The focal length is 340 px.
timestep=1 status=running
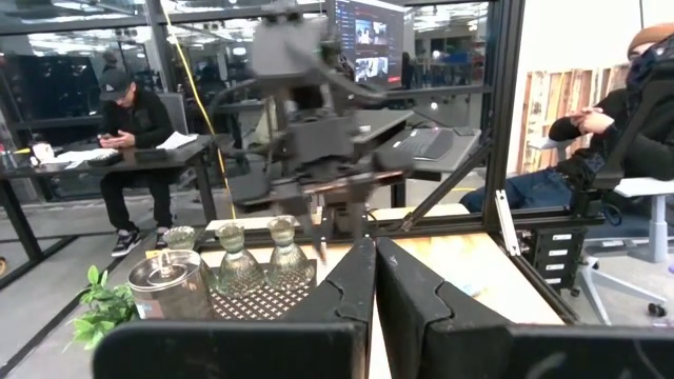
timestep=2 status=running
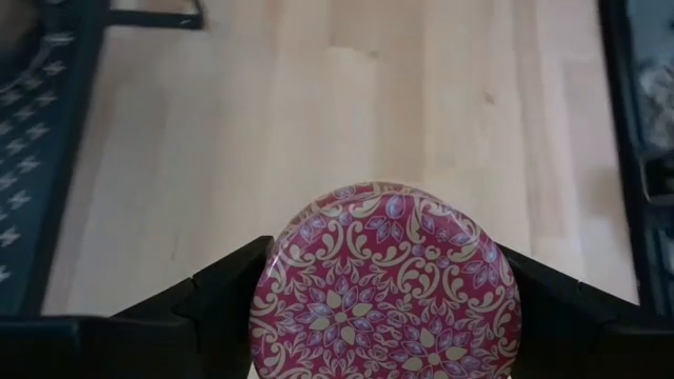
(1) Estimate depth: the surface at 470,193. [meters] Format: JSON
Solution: {"estimate_m": 0.30}
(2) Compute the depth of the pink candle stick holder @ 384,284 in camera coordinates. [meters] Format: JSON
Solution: {"estimate_m": 0.07}
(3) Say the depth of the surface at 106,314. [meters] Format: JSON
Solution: {"estimate_m": 0.26}
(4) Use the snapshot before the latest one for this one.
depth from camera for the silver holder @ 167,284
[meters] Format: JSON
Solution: {"estimate_m": 0.35}
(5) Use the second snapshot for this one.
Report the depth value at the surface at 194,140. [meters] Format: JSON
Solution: {"estimate_m": 0.30}
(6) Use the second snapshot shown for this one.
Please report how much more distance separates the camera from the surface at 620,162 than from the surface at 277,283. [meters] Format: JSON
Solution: {"estimate_m": 0.25}
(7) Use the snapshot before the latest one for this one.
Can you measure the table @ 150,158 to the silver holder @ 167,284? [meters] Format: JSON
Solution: {"estimate_m": 1.70}
